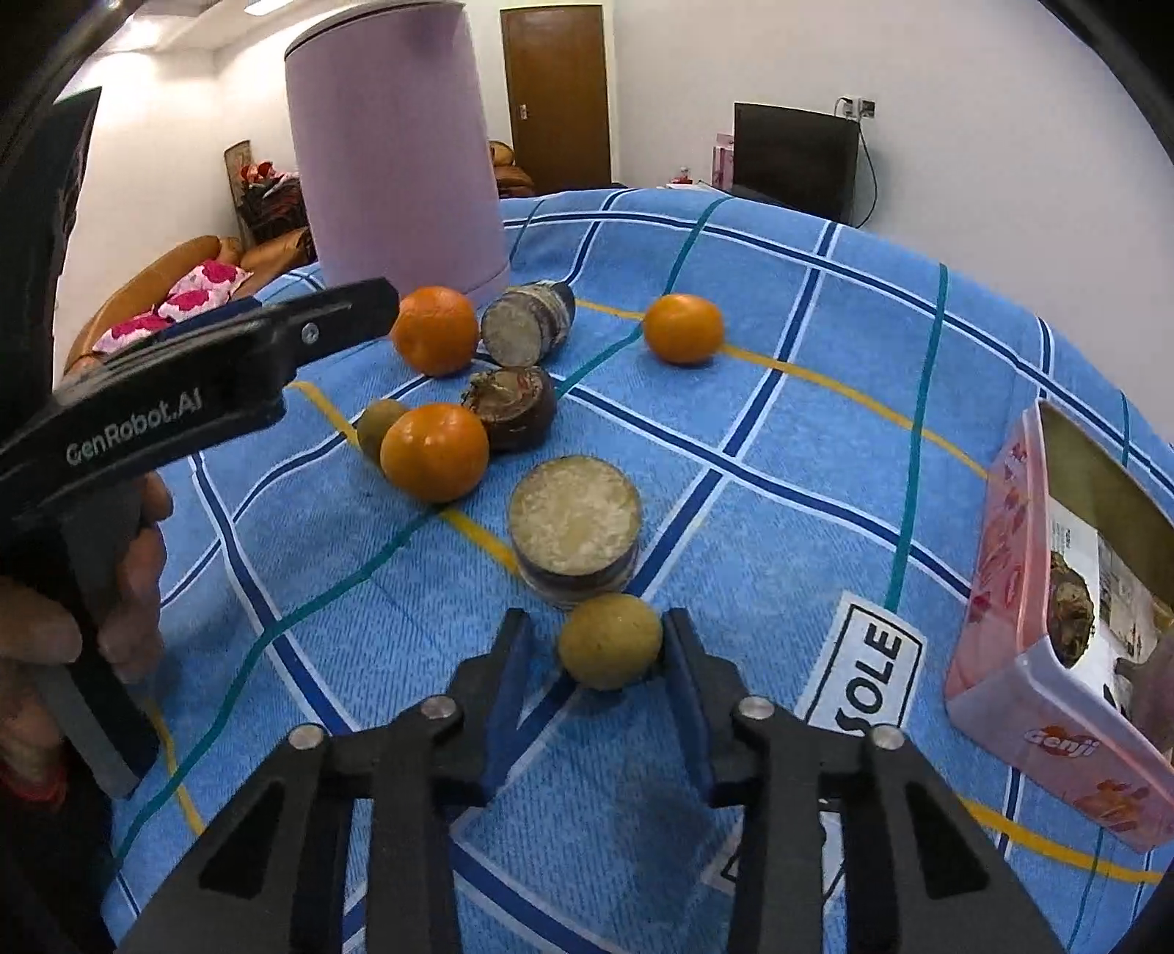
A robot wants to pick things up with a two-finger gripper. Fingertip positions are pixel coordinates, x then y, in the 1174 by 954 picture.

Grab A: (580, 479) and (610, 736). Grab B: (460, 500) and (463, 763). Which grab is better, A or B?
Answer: A

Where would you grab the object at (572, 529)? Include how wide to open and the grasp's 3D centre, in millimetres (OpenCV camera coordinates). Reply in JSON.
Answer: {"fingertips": [[444, 589], [718, 549]], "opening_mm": 84, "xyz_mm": [-3, 19, 131]}

